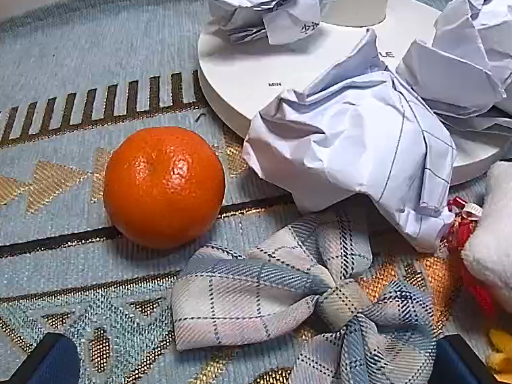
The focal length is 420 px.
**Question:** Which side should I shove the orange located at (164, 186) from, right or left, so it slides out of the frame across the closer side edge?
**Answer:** Right.

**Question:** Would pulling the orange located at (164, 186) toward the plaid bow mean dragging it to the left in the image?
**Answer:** No.

